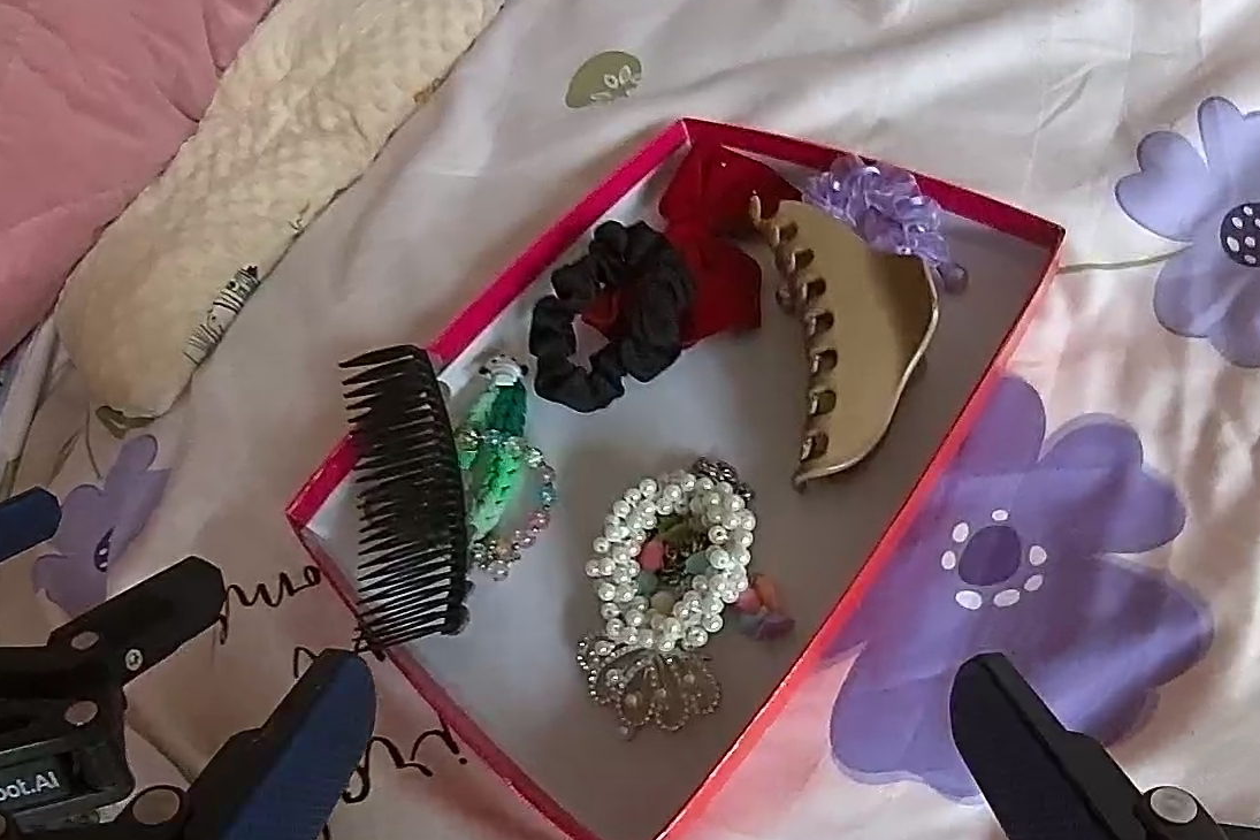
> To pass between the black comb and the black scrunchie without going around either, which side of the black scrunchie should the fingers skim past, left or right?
Left.
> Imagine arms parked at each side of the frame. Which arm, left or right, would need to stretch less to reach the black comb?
Left.
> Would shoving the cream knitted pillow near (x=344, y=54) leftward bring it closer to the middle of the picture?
No.
